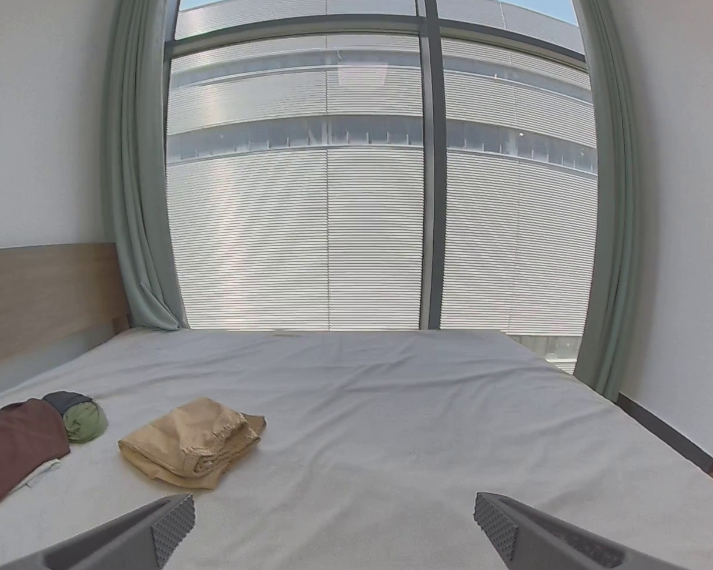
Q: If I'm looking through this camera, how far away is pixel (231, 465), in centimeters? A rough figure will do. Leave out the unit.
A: 45
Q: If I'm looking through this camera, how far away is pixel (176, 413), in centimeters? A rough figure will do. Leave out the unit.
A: 56
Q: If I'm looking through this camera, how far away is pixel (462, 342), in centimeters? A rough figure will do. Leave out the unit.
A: 128
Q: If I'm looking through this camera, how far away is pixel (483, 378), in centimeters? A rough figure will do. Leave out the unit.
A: 88
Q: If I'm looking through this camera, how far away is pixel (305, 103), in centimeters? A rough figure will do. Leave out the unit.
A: 149
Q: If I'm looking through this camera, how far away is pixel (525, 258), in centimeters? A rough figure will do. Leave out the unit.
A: 148
